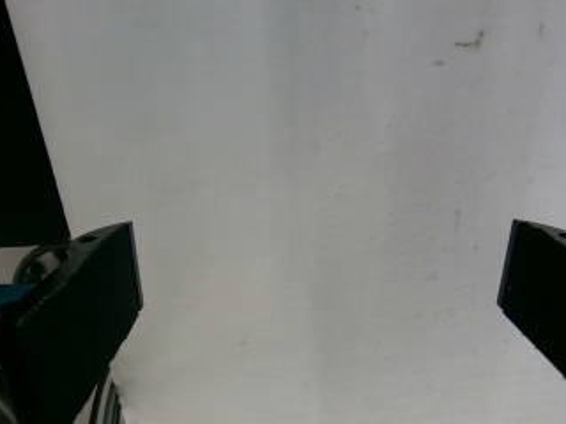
<question>Depth to the spot at (184, 121), please. Measure in centimeters. Number only.</question>
<answer>21.6</answer>
<question>So which is further, the spot at (66, 99) or the spot at (414, 355)?</question>
<answer>spot at (414, 355)</answer>
<question>Compare the spot at (68, 119) with the spot at (398, 378): which one is closer to the camera?</question>
<answer>spot at (68, 119)</answer>
